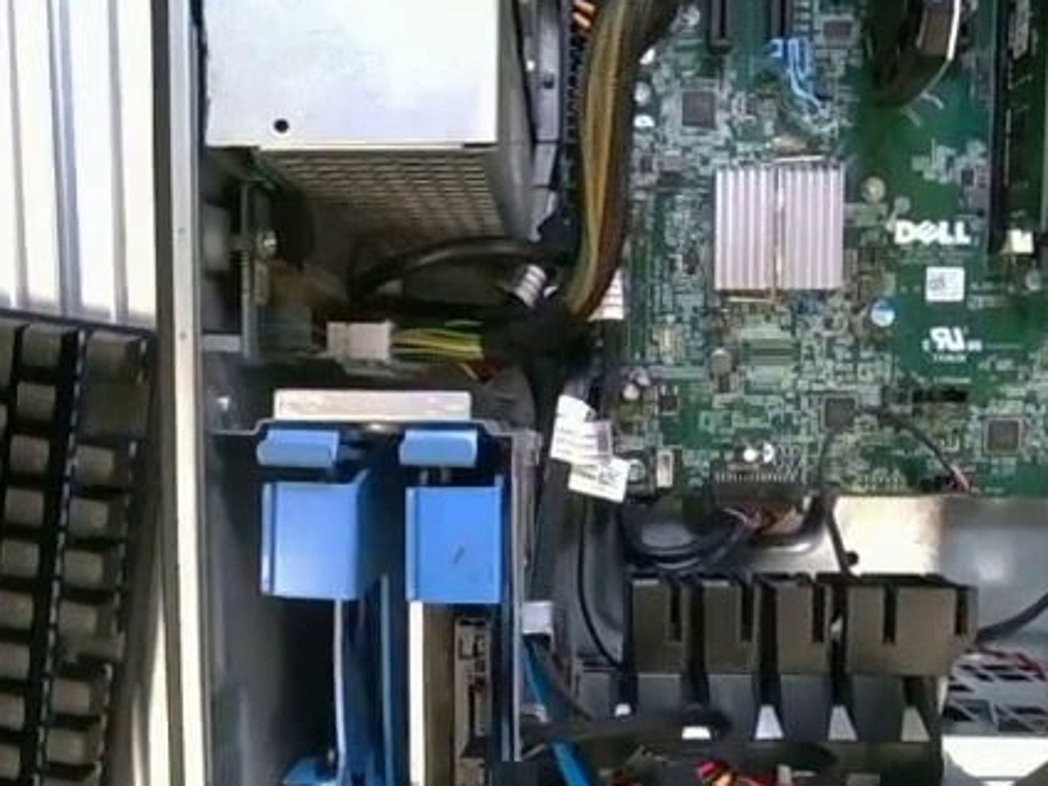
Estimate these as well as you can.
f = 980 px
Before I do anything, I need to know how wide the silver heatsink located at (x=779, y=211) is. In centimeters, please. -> ~4.4 centimeters
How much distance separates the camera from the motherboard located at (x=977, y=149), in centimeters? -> ~34.0 centimeters
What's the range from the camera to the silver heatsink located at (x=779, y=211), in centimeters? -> ~33.7 centimeters
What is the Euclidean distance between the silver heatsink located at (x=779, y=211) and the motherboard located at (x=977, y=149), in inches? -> ~3.0 inches
